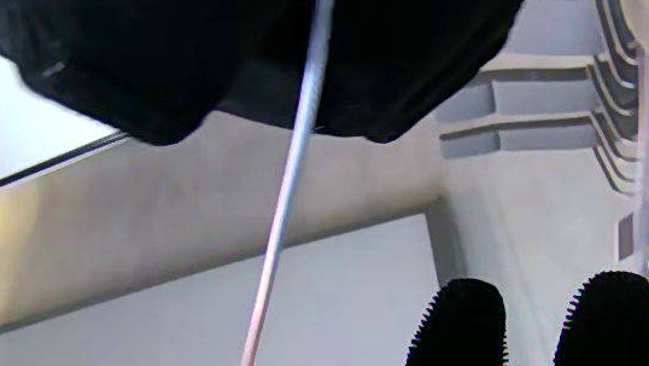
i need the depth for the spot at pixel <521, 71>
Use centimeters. Approximately 92.5 cm
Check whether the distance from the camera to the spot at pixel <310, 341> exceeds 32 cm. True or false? True
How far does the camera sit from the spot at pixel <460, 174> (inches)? Approximately 32.8 in
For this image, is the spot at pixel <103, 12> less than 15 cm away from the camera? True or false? True
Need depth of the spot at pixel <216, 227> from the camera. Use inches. Approximately 35.9 in
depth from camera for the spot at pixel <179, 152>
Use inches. Approximately 41.7 in
